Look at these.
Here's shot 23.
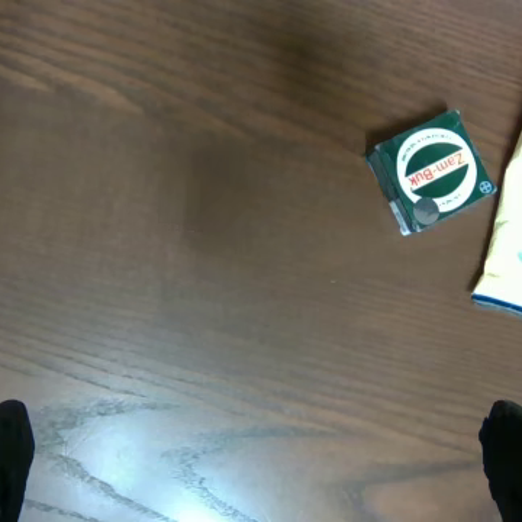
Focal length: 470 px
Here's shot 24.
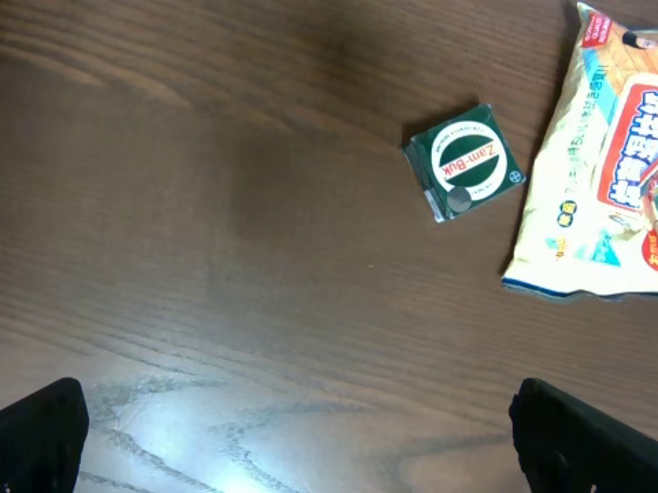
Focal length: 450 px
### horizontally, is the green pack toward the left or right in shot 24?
right

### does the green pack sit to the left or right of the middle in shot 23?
right

